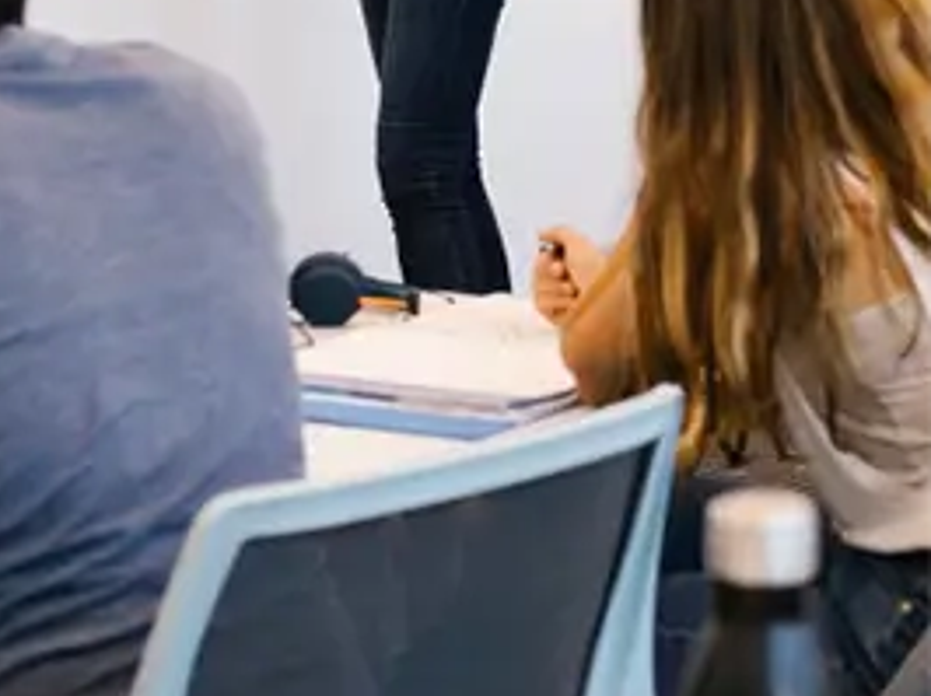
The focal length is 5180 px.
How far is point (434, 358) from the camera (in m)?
4.568
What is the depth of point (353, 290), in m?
4.764
